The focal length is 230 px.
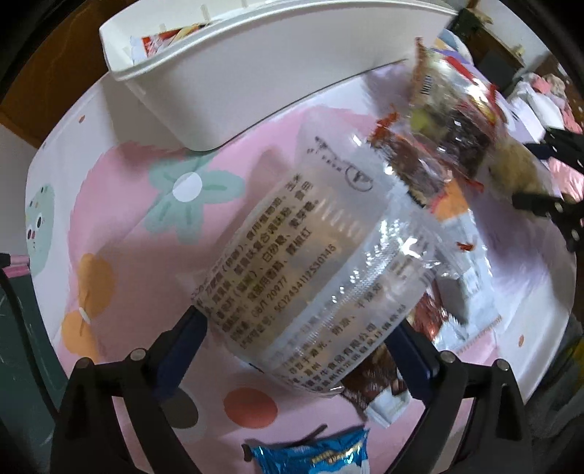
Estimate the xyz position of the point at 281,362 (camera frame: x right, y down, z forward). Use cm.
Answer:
(-0.3, 4.5, 8.0)

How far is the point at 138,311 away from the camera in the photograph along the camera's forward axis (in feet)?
0.390

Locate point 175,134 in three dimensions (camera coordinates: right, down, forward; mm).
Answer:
(-69, -68, 110)

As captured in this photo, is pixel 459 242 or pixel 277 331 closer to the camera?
pixel 277 331

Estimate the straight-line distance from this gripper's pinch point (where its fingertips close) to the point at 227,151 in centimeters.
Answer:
10.6

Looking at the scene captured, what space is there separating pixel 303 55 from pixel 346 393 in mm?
194

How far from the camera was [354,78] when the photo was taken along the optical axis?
142 millimetres

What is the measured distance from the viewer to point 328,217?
0.076m

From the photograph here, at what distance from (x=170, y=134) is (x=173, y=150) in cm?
1.8

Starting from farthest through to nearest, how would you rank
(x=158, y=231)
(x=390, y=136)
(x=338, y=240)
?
(x=158, y=231)
(x=390, y=136)
(x=338, y=240)

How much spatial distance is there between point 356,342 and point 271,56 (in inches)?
5.10

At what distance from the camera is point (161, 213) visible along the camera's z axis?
0.419 feet

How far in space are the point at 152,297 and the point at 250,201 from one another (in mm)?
86

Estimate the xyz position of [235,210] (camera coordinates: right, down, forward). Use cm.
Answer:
(-3.2, -2.2, 12.8)

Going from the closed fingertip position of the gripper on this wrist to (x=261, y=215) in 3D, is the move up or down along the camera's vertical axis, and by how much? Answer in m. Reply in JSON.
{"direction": "up", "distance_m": 0.047}

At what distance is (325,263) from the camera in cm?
7.5

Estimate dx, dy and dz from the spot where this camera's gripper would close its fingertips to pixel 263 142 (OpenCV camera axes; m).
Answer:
(-0.017, -0.103, 0.004)

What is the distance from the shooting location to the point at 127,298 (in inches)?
4.71

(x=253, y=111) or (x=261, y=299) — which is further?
(x=253, y=111)

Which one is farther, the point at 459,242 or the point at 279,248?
the point at 459,242

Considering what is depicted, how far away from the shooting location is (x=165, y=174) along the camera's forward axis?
0.431 feet

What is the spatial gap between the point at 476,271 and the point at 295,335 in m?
0.117

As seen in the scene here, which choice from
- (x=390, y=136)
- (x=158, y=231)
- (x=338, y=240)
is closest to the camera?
(x=338, y=240)

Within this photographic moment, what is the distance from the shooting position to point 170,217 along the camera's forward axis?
127 mm

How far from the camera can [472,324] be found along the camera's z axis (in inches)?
4.05

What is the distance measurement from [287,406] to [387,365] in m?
0.065

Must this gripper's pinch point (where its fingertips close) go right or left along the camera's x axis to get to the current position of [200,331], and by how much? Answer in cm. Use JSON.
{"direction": "left", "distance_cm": 4.2}
